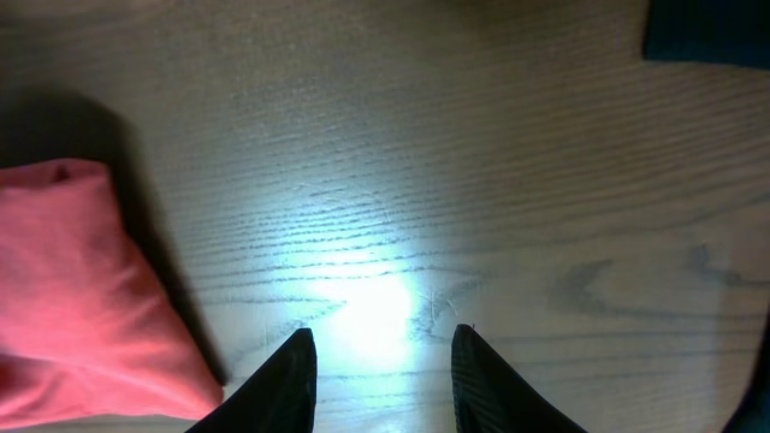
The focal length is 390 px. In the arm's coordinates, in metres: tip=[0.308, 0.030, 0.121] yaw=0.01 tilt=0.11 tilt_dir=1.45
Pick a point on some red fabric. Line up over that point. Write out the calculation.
Red fabric: at (100, 355)
Spot straight below the gripper: (379, 202)
Offset right in the picture ≈ -0.159 m
Offset up in the picture ≈ -0.080 m
Picture right, in the arm's axes = (cos(yaw), sin(yaw)) = (cos(0.01), sin(0.01)) = (1.000, 0.010)
Picture up, in the arm's axes = (-sin(yaw), cos(yaw)) = (-0.010, 1.000)
Move = offset right × picture right + offset up × picture up = -0.159 × (1.000, 0.010) + (-0.080) × (-0.010, 1.000) = (-0.158, -0.082) m
Goal = tip + move = (0.308, 0.030) + (-0.158, -0.082) = (0.150, -0.052) m
Distance to move = √((-0.158)² + (-0.082)²) = 0.178 m
Lined up before moving (within 0.02 m)? 0.178 ≥ 0.02, so no
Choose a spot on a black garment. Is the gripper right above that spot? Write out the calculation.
Black garment: at (702, 30)
Spot straight below the gripper: (379, 202)
Offset right in the picture ≈ 0.154 m
Offset up in the picture ≈ 0.089 m
Picture right, in the arm's axes = (cos(yaw), sin(yaw)) = (cos(0.01), sin(0.01)) = (1.000, 0.010)
Picture up, in the arm's axes = (-sin(yaw), cos(yaw)) = (-0.010, 1.000)
Move = offset right × picture right + offset up × picture up = 0.154 × (1.000, 0.010) + 0.089 × (-0.010, 1.000) = (0.153, 0.091) m
Goal = tip + move = (0.308, 0.030) + (0.153, 0.091) = (0.461, 0.121) m
Distance to move = √(0.153² + 0.091²) = 0.178 m
Lined up (within 0.02 m)? 0.178 ≥ 0.02, so no
